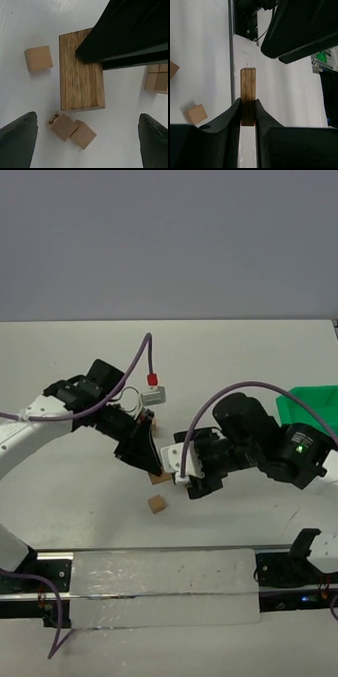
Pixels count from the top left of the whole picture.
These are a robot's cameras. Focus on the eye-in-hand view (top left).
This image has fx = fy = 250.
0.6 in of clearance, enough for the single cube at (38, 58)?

no

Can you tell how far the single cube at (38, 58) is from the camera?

roughly 13 in

